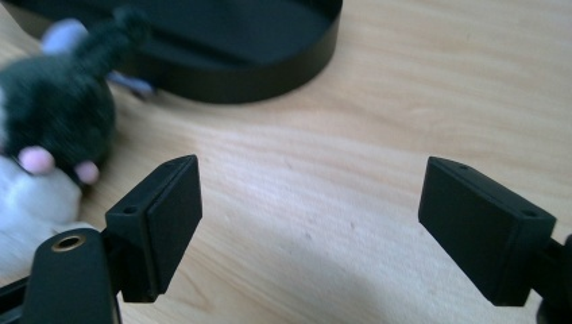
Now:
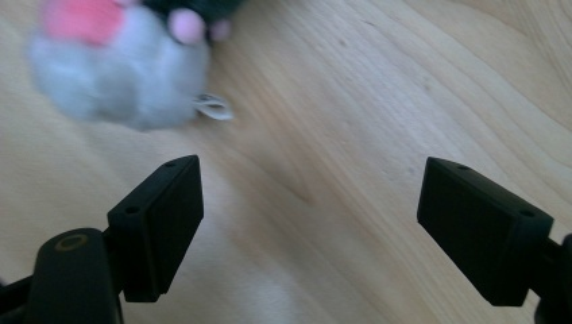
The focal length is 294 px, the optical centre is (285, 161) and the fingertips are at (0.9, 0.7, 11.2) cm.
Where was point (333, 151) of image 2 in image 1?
[220, 245]
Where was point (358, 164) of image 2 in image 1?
[249, 248]
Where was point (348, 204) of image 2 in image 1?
[253, 296]
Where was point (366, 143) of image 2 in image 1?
[251, 227]
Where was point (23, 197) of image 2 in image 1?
out of view
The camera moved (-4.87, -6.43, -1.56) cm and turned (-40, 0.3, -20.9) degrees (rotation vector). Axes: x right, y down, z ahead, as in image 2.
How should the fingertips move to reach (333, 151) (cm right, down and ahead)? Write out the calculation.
In image 1: (220, 245)
Lens distortion: small
Corrected for the turn = (220, 245) rotated by (40, -0.3, 20.9) degrees = (226, 1)
Disparity in y = 1 - 151 = -150 px
Pixels from centre = 1 - 161 = -160 px
Depth = (focal length * move down - pixels from centre * move ahead) / disparity = (294 * (-6.43) - (-160) * (-1.56)) / (-150) = (-1890.42 - 249.6) / (-150) = -2140.02 / (-150) = 14.3 cm
Right of the camera = (x - centre x) * depth / focal length = (333 - 285) * 14.3 / 294 = 2.3 cm
Down from the camera = (y - centre y) * depth / focal length = (151 - 161) * 14.3 / 294 = -0.5 cm
From the fingertips = (right, down, depth) - fingertips = (2.3, -0.5, 14.3) - (0.9, 0.7, 11.2) = (1.4, -1.2, 3.1) cm
Between the fingers? no
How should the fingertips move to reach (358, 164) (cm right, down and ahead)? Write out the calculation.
In image 1: (249, 248)
Lens distortion: small
Corrected for the turn = (249, 248) rotated by (40, -0.3, 20.9) degrees = (255, 17)
Disparity in y = 17 - 164 = -147 px
Pixels from centre = 17 - 161 = -144 px
Depth = (focal length * move down - pixels from centre * move ahead) / disparity = (294 * (-6.43) - (-144) * (-1.56)) / (-147) = (-1890.42 - 224.64) / (-147) = -2115.06 / (-147) = 14.4 cm
Right of the camera = (x - centre x) * depth / focal length = (358 - 285) * 14.4 / 294 = 3.6 cm
Down from the camera = (y - centre y) * depth / focal length = (164 - 161) * 14.4 / 294 = 0.1 cm
From the fingertips = (right, down, depth) - fingertips = (3.6, 0.1, 14.4) - (0.9, 0.7, 11.2) = (2.7, -0.6, 3.2) cm
Between the fingers? no
